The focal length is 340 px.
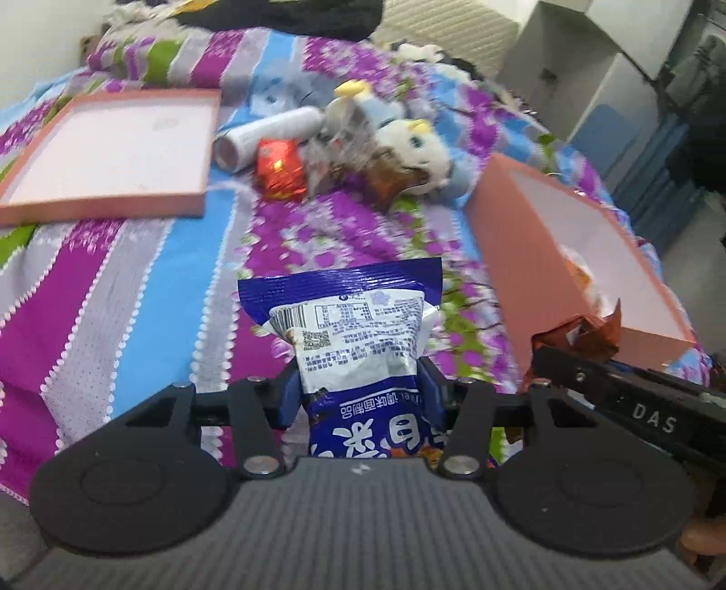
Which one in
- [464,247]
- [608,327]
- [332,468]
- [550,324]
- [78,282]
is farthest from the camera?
[464,247]

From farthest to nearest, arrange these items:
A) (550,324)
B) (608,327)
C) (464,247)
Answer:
1. (464,247)
2. (550,324)
3. (608,327)

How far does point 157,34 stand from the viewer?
0.645 meters

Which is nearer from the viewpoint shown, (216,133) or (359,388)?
(359,388)

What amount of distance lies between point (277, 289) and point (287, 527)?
13.3cm

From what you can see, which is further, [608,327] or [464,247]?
[464,247]

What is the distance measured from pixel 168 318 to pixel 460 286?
308 mm

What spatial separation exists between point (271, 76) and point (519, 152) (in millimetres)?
641

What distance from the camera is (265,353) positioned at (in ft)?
0.871

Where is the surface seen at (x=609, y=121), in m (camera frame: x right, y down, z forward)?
(1.416, -0.934, 1.393)

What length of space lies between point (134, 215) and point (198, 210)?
0.260 feet

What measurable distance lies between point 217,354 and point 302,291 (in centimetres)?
12.9

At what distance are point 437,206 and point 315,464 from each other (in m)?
0.509

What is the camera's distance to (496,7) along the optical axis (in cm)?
145.1

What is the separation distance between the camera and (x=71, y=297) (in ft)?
0.741

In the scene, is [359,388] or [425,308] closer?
[359,388]

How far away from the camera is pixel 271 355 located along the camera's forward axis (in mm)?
266

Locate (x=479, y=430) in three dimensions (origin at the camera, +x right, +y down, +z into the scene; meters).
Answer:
(0.028, 0.035, 0.073)

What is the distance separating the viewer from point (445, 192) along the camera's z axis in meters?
0.513

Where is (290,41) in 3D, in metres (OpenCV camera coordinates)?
(-0.166, -0.556, 0.620)

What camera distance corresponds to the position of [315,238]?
0.382 meters

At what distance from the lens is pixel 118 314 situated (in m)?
0.237

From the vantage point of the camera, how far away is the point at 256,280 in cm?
16.7
